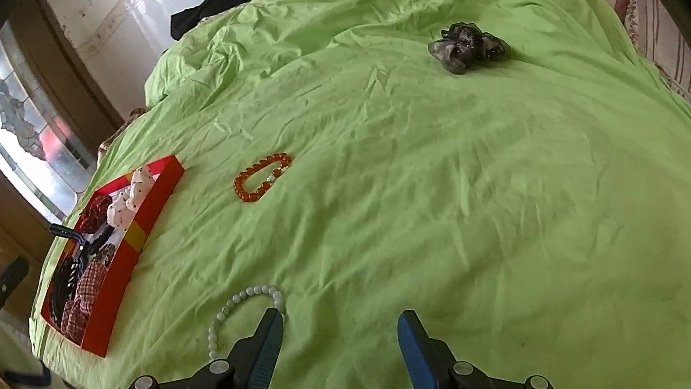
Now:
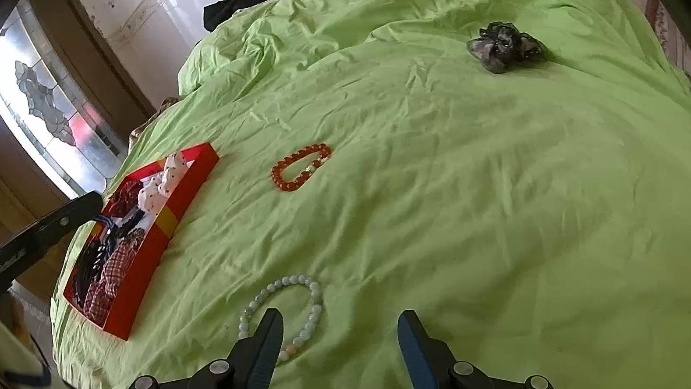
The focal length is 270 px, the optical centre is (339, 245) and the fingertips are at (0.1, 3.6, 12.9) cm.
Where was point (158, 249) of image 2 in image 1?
[129, 264]
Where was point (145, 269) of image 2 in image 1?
[117, 285]
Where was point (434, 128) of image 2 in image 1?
[392, 132]
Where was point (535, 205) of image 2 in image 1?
[493, 203]
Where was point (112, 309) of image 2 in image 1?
[88, 327]
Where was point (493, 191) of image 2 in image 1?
[450, 192]
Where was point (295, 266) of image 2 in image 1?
[258, 277]
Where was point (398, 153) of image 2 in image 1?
[356, 159]
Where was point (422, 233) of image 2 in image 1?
[380, 238]
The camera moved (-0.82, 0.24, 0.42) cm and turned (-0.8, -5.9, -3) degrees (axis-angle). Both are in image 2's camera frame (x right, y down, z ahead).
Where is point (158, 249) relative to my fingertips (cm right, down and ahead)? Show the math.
In image 1: (129, 264)
Lens distortion: too large to triangulate
Depth ≈ 24.3 cm
Right of the camera ≈ -19.5 cm
Down from the camera ≈ 0.4 cm
From the fingertips = (right, down, depth) − fingertips = (-19.5, 0.4, 24.3) − (0.1, 3.6, 12.9) = (-19.6, -3.2, 11.4) cm
Between the fingers? no
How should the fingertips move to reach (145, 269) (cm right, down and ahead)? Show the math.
In image 1: (117, 285)
Lens distortion: too large to triangulate
Depth ≈ 22.6 cm
Right of the camera ≈ -20.2 cm
Down from the camera ≈ 2.4 cm
From the fingertips = (right, down, depth) − fingertips = (-20.2, 2.4, 22.6) − (0.1, 3.6, 12.9) = (-20.3, -1.2, 9.7) cm
Between the fingers? no
